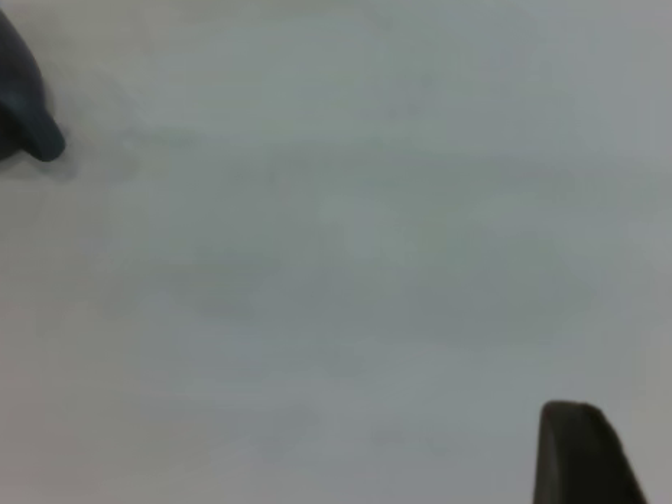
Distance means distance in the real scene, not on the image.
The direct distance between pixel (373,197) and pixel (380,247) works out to 34 mm.
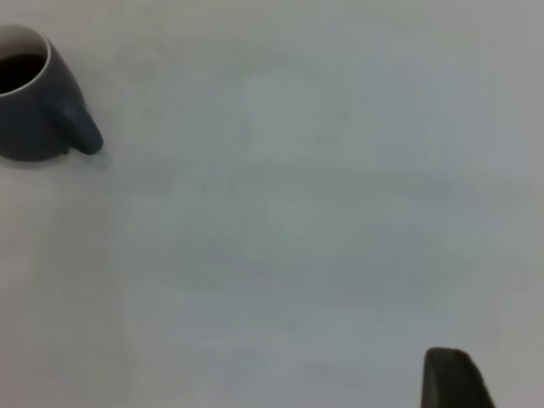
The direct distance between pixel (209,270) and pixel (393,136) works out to 205 mm.
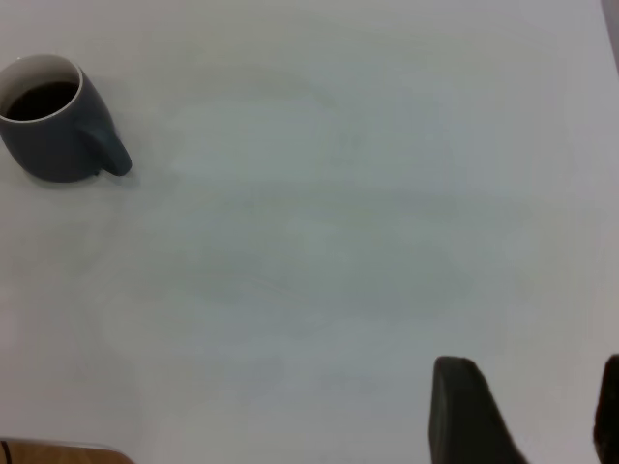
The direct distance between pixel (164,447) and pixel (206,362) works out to 68 mm.
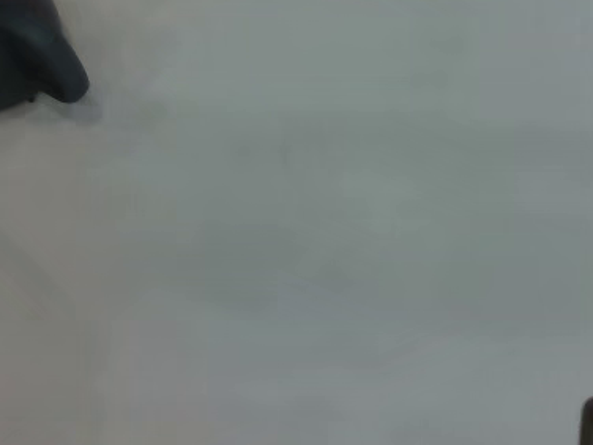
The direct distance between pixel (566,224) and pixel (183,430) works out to 226 mm.
